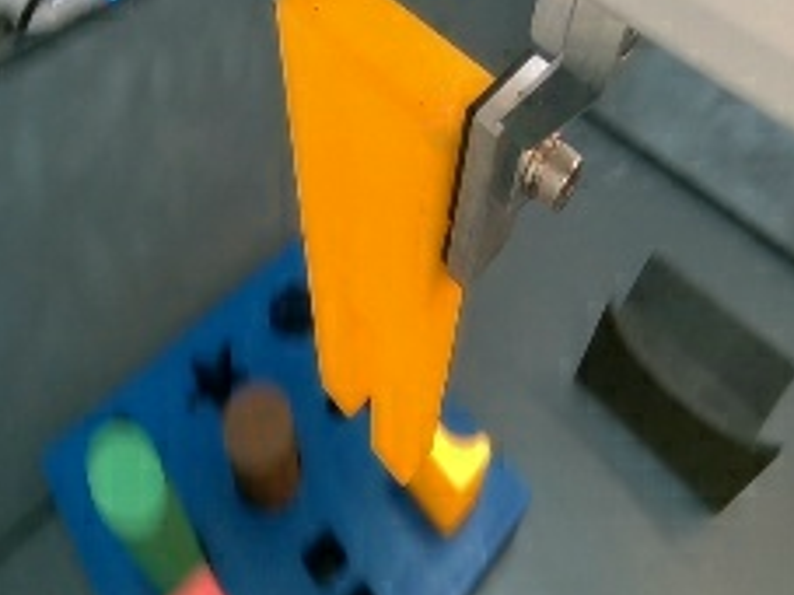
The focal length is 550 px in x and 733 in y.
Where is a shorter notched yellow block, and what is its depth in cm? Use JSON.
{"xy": [449, 481], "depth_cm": 30.0}
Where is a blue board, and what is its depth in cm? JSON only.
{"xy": [344, 593], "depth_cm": 31.9}
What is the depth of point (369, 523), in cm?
33.8
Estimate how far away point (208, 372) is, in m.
0.39
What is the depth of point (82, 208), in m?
0.40
